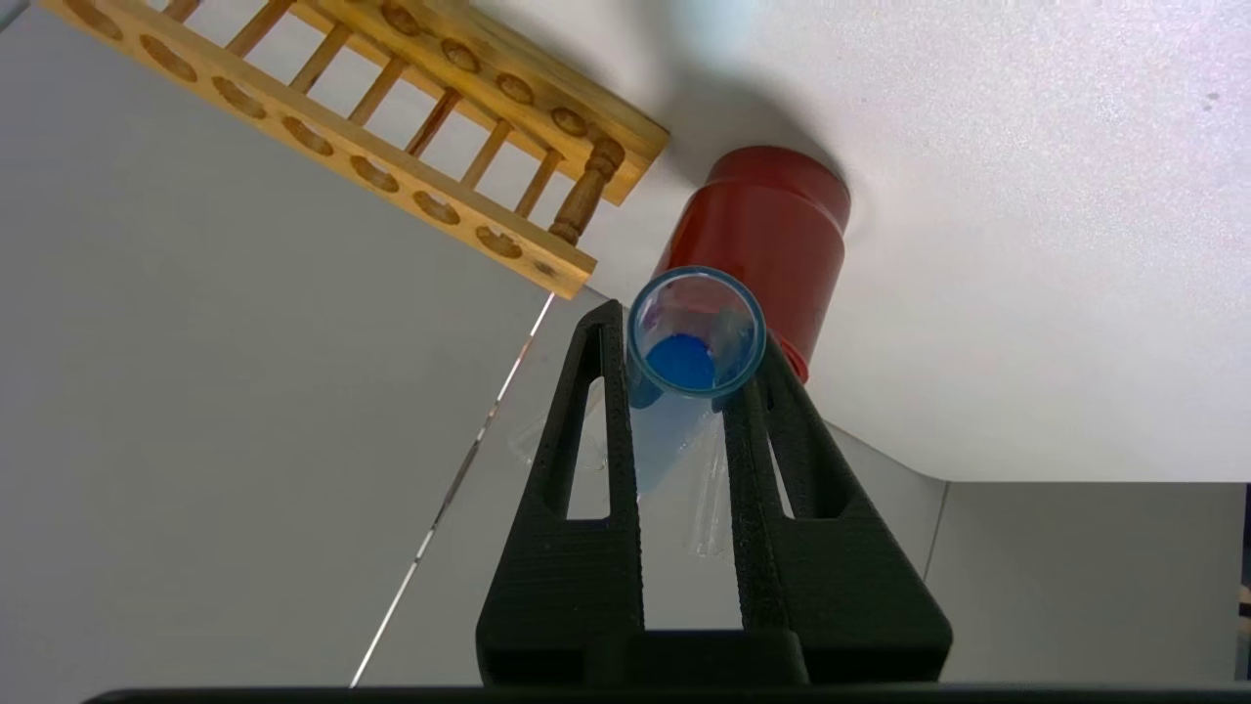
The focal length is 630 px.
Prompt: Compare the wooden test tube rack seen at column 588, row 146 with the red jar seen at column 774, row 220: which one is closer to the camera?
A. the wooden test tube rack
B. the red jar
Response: B. the red jar

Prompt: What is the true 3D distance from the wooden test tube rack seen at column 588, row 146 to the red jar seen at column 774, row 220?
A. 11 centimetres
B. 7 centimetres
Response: A. 11 centimetres

